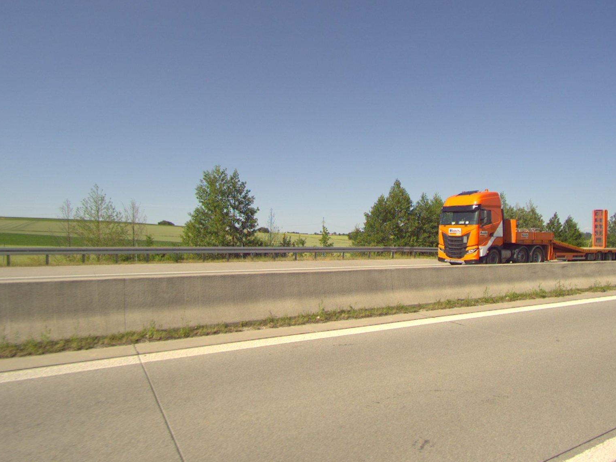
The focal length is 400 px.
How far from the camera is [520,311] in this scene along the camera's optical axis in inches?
306

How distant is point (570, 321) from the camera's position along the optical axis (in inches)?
270

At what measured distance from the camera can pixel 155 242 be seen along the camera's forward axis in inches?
905

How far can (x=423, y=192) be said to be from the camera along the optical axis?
33987 mm

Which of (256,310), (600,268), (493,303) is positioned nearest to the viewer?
(256,310)

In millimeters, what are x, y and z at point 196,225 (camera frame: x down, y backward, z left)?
(-304, -24173, 6735)

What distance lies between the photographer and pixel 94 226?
20.9m

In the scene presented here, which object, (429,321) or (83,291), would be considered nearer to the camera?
(83,291)

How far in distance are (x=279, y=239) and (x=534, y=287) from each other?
759 inches

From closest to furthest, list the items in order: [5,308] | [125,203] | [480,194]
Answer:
1. [5,308]
2. [480,194]
3. [125,203]

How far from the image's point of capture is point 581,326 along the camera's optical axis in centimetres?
656

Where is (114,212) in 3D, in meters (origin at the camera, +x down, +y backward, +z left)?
(-0.99, -22.49, 10.92)

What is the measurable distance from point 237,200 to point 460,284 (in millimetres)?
18554

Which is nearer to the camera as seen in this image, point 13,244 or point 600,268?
point 600,268

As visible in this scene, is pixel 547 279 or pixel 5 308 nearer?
pixel 5 308

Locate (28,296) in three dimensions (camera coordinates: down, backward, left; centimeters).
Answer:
(80, -512, 358)

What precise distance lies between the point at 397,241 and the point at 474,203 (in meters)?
10.1

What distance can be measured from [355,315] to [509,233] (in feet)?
54.7

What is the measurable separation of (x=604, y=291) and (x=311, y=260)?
13061 mm

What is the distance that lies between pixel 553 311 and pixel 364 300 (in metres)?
3.76

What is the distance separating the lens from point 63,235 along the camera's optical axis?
2152 centimetres

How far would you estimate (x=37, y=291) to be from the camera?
16.9ft

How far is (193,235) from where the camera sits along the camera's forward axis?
86.3 feet
